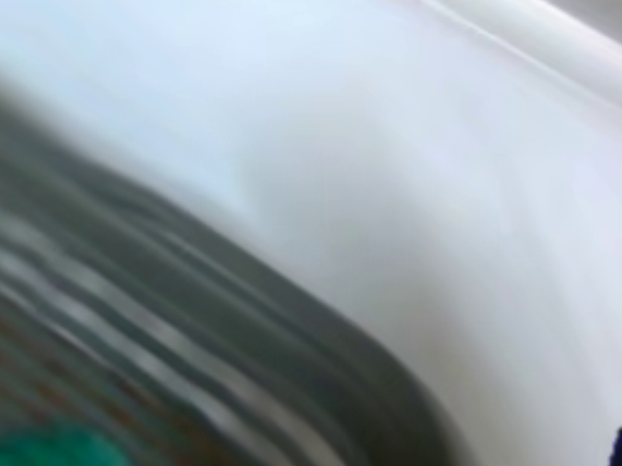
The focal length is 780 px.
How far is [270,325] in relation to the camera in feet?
0.93

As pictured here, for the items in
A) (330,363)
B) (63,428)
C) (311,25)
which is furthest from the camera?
(63,428)

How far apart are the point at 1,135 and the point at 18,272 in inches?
2.38

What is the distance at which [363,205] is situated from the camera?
1.047 ft

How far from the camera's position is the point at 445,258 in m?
0.32

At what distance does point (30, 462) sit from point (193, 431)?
0.07m

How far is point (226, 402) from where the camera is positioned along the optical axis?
300 millimetres

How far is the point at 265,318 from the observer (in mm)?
282

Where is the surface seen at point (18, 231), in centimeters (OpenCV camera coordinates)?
(-11.6, 0.0, 29.7)

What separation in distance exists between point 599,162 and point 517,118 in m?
0.03

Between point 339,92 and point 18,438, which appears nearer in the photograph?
point 339,92

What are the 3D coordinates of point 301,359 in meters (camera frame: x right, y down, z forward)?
(-0.004, 0.045, 0.282)

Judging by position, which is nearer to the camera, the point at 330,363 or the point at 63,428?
the point at 330,363

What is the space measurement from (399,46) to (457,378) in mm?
134

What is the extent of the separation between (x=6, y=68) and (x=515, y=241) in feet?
0.72

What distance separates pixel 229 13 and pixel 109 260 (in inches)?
4.32

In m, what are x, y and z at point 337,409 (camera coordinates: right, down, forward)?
(0.008, 0.063, 0.285)

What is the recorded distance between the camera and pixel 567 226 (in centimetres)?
31.7

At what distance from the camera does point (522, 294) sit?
323 mm

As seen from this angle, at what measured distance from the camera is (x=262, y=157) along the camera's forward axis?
318 millimetres

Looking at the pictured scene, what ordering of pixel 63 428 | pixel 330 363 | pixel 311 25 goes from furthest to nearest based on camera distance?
1. pixel 63 428
2. pixel 311 25
3. pixel 330 363

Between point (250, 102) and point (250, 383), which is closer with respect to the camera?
point (250, 383)

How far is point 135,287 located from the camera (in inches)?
11.37
